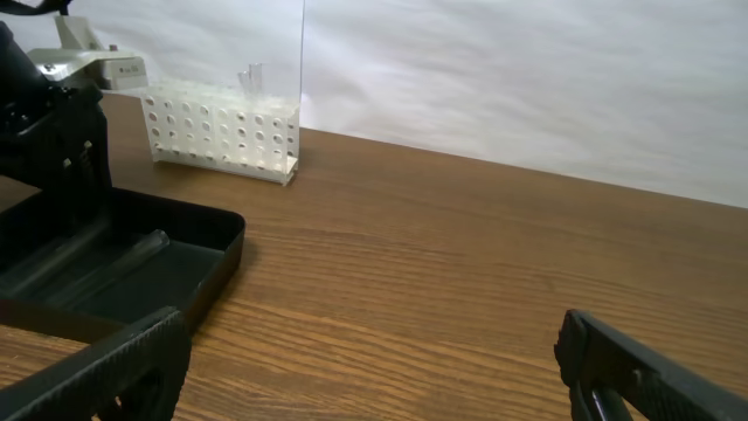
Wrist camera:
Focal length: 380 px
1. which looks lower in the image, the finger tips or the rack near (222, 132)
the finger tips
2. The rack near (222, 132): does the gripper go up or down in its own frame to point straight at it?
down
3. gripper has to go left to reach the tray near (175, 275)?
yes
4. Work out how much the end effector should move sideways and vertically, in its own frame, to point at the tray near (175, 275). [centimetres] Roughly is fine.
left by 18 cm, then down by 13 cm
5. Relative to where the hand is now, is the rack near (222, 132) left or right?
left
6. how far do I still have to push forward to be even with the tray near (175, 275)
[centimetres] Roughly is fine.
19 cm
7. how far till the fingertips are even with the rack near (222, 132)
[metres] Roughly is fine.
0.38 m
